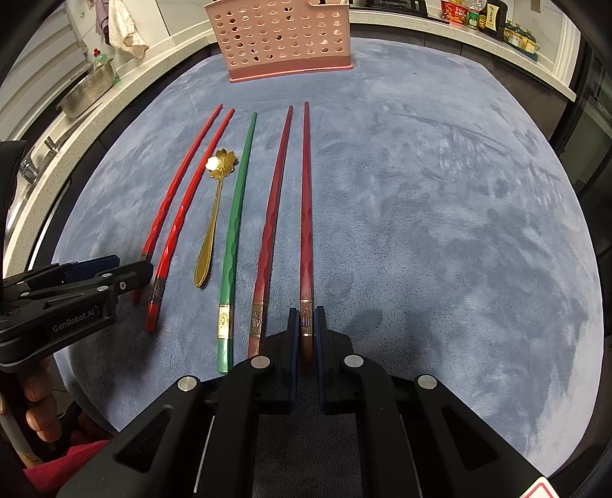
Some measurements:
Prompt: What depth does the camera see the spot at [475, 149] at?
Response: about 16.4 cm

Prompt: Which sits further from the lens, the spot at [317, 54] or the spot at [185, 339]?
Response: the spot at [317, 54]

Prompt: Estimate depth: the spot at [122, 146].
Response: about 26.7 cm

Prompt: How far away does the spot at [241, 105] sit from the point where this was shot?
Response: about 23.4 cm

Prompt: The spot at [241, 105] is how far from the spot at [446, 295]?
Response: about 28.3 cm

Prompt: In this picture, how far from the camera is the spot at [504, 187]?
Response: about 14.3 cm

